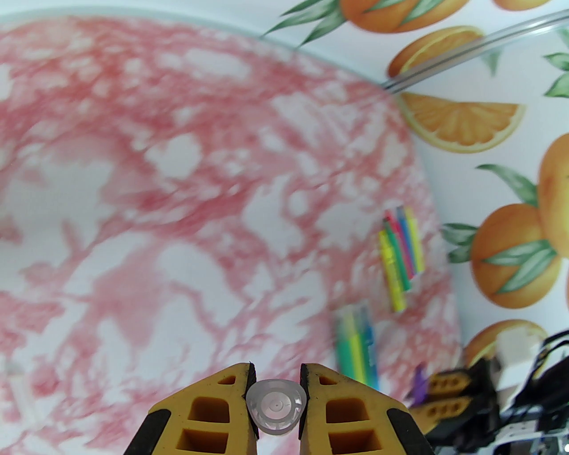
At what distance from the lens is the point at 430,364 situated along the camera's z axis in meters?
0.472

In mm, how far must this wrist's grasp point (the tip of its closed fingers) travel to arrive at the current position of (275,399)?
27

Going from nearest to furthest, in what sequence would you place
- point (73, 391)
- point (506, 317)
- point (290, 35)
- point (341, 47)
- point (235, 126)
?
point (73, 391) < point (235, 126) < point (290, 35) < point (341, 47) < point (506, 317)

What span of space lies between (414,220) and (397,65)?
0.364 m

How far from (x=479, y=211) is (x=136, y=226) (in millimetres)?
705

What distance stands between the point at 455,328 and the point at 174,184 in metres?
0.711

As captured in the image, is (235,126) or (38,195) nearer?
(38,195)

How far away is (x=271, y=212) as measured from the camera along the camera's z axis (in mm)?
286

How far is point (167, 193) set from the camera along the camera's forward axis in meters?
0.218

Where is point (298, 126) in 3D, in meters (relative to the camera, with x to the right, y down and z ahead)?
(0.026, -0.123, 0.346)

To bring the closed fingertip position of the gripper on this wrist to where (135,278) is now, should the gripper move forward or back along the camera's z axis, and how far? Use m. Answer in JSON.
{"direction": "forward", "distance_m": 0.096}

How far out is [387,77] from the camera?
630mm

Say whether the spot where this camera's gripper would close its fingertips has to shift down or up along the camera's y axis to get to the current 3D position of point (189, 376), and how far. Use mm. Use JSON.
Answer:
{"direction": "down", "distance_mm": 62}

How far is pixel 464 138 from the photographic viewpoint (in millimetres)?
583

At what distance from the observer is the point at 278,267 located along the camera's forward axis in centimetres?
27.6

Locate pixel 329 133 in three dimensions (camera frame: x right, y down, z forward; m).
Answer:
(0.072, -0.129, 0.390)

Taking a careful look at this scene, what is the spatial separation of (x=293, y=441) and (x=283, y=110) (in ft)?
1.178

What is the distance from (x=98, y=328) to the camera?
6.32 inches

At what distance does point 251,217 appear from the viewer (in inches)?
10.56

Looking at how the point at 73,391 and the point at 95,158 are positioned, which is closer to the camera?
the point at 73,391

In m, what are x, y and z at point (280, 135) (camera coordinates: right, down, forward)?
(0.005, -0.103, 0.321)

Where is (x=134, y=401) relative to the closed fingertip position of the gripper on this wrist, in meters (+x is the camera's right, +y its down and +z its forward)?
(-0.092, 0.071, 0.069)

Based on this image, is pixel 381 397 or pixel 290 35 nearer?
pixel 381 397

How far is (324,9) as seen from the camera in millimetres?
347

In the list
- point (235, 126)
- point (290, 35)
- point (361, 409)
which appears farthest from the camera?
point (290, 35)

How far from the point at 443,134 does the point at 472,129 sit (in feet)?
0.263
